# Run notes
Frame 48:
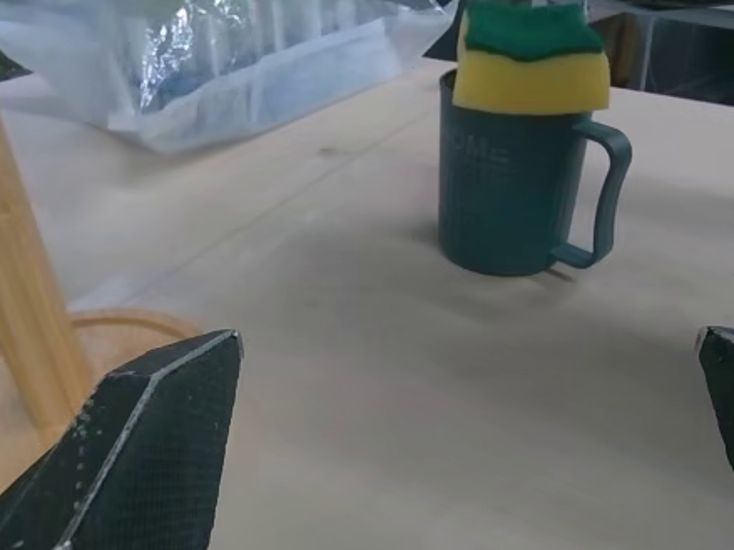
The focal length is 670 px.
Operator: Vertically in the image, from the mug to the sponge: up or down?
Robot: up
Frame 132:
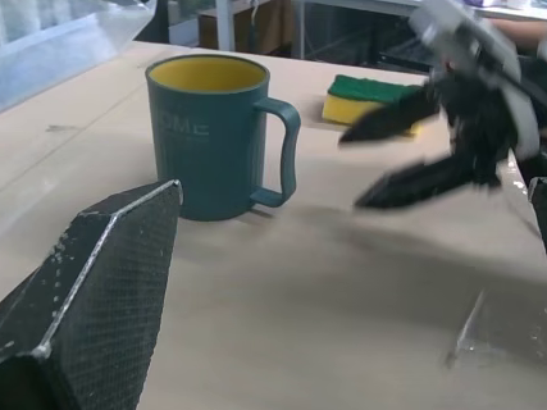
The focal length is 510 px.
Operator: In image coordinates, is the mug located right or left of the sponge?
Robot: left
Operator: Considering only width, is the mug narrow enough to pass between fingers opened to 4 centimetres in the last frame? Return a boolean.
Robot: False
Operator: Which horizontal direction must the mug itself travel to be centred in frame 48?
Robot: left
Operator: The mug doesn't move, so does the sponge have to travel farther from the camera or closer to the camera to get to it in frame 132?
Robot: closer
